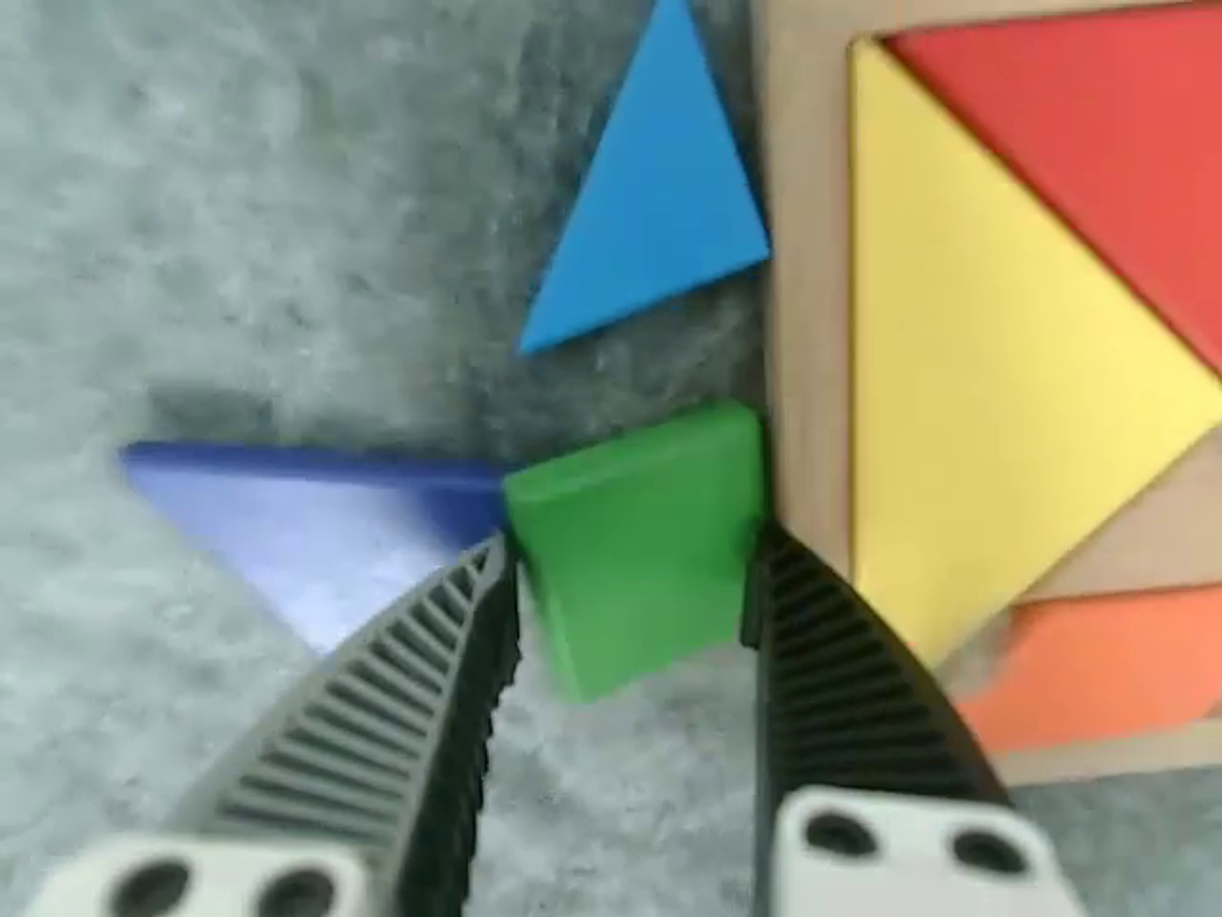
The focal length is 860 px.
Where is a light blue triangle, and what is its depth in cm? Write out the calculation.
Pixel: (659, 190)
Edge pixels: (589, 170), (768, 243)
Size in pixels = √((768 − 589)² + (243 − 170)²) = 193 px
Actual size ≈ 2.3 cm
Depth = focal length × actual size ÷ size in pixels = 860 × 2.3 ÷ 193 = 10.2 cm
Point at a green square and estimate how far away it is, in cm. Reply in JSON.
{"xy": [638, 547], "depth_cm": 11.4}
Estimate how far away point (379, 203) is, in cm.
11.0
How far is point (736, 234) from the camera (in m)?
0.103
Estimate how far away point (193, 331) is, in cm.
11.6
